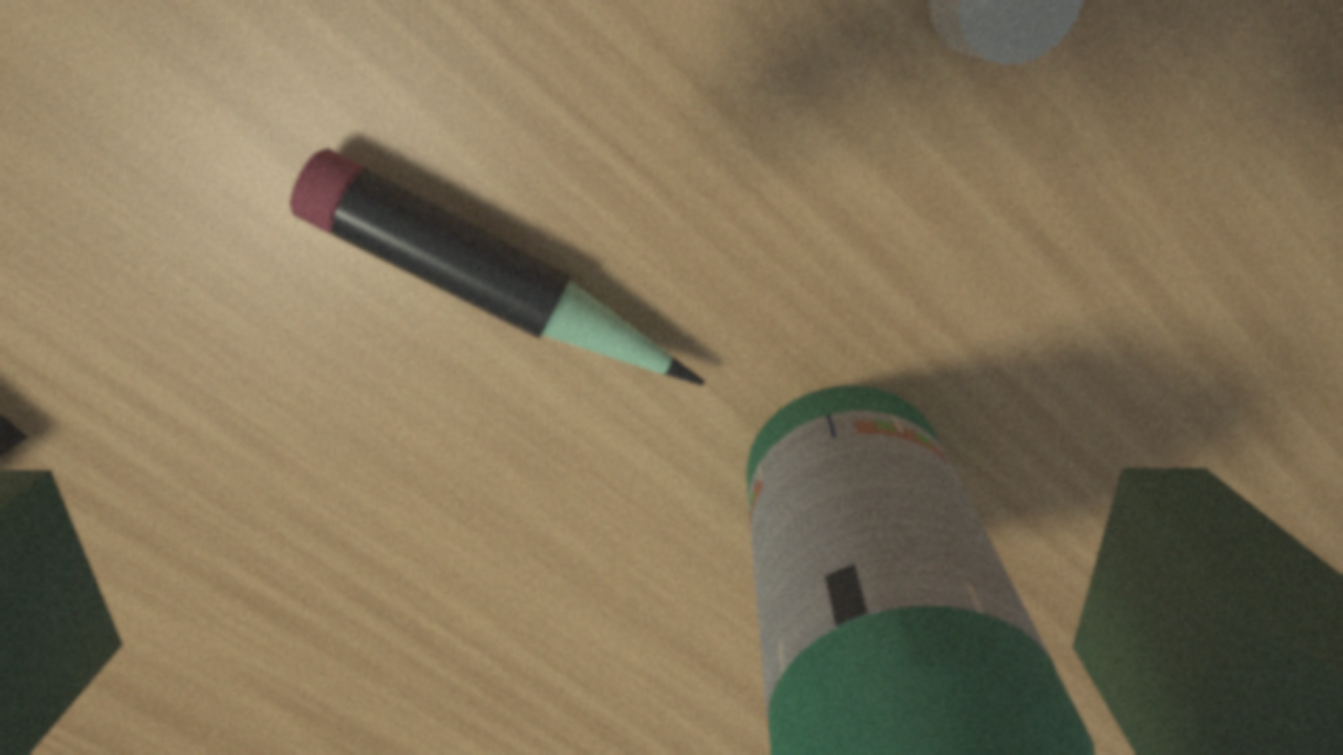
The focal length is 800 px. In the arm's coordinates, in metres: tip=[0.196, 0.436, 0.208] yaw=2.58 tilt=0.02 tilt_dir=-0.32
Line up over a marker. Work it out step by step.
Marker: at (466, 261)
Where the gripper would land: (655, 216)
Error right in the picture ≈ -0.044 m
Error up in the picture ≈ -0.007 m
Picture right, in the arm's axes = (cos(yaw), sin(yaw)) = (cos(2.58), sin(2.58)) = (-0.846, 0.533)
Picture up, in the arm's axes = (-sin(yaw), cos(yaw)) = (-0.533, -0.846)
Move = error right × picture right + error up × picture up = -0.044 × (-0.846, 0.533) + (-0.007) × (-0.533, -0.846) = (0.041, -0.018) m
Goal = tip + move = (0.196, 0.436) + (0.041, -0.018) = (0.237, 0.418) m
Distance to move = √(0.041² + (-0.018)²) = 0.045 m
Lined up before the move (within 0.02 m)? 0.045 ≥ 0.02, so no
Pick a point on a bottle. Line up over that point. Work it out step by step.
Bottle: at (888, 594)
Where the gripper would land: (655, 216)
Error right in the picture ≈ 0.046 m
Error up in the picture ≈ -0.048 m
Picture right, in the arm's axes = (cos(yaw), sin(yaw)) = (cos(2.58), sin(2.58)) = (-0.846, 0.533)
Picture up, in the arm's axes = (-sin(yaw), cos(yaw)) = (-0.533, -0.846)
Move = error right × picture right + error up × picture up = 0.046 × (-0.846, 0.533) + (-0.048) × (-0.533, -0.846) = (-0.013, 0.065) m
Goal = tip + move = (0.196, 0.436) + (-0.013, 0.065) = (0.183, 0.501) m
Distance to move = √((-0.013)² + 0.065²) = 0.066 m
Lined up before the move (within 0.02 m)? 0.066 ≥ 0.02, so no
